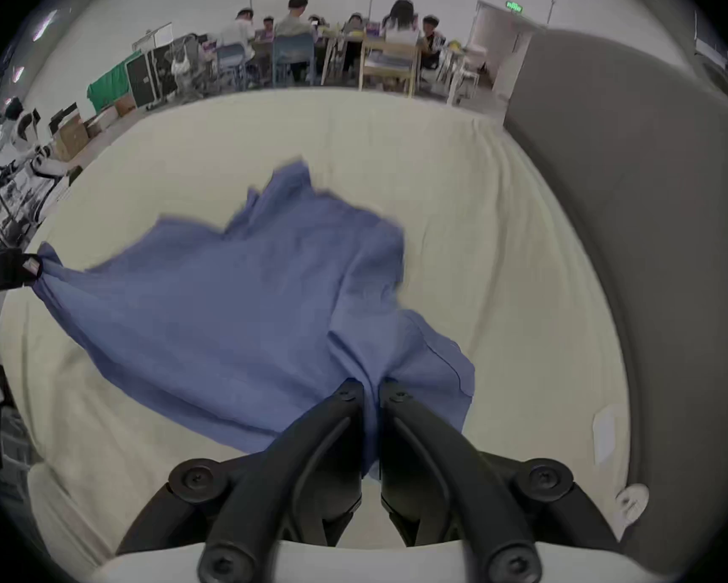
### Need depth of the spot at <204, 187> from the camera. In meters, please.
Close to 0.364 meters.

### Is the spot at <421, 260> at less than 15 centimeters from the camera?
No.

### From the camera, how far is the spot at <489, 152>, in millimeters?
504 millimeters from the camera.

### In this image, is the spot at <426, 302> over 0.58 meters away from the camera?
No.

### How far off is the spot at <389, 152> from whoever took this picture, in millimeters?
About 444 millimeters from the camera.

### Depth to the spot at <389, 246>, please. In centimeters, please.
It's 28.6 centimeters away.

